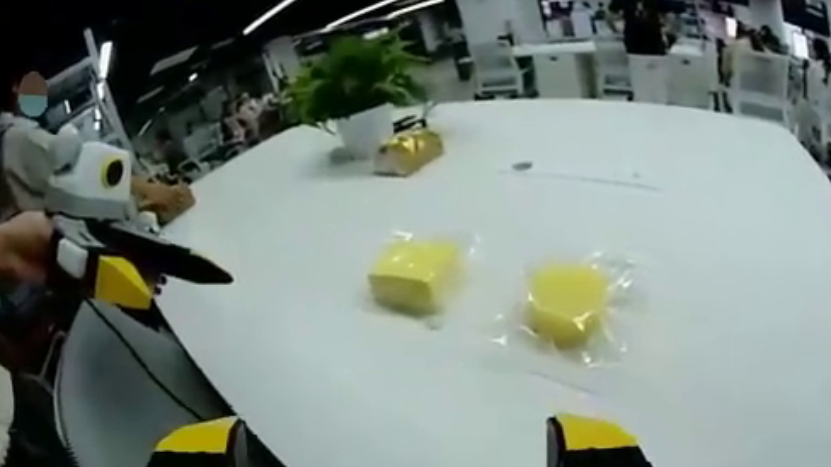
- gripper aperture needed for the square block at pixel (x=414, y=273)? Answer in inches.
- approx. 3.9 in
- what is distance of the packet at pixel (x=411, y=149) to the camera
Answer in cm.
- approx. 73.1 cm
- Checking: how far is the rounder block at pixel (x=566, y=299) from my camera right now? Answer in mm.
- approx. 288 mm
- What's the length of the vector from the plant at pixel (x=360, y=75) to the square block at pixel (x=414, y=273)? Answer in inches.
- approx. 24.6 in
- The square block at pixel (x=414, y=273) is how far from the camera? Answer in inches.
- approx. 14.8 in
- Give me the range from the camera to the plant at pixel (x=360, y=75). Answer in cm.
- approx. 78.0 cm
